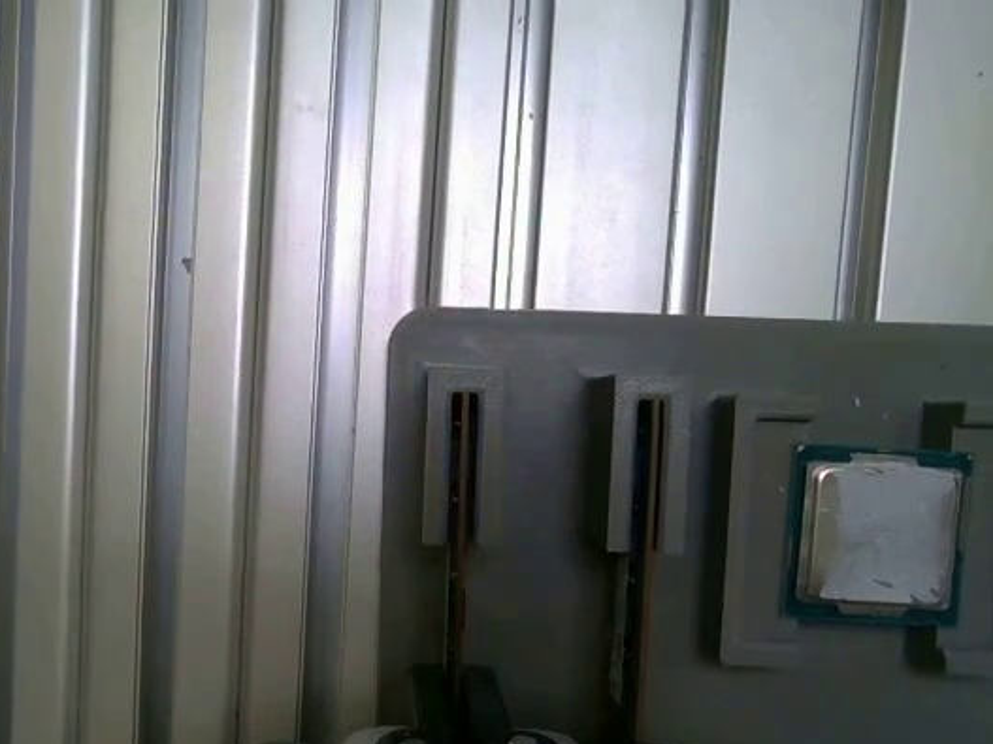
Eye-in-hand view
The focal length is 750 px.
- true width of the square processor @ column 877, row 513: 34 millimetres
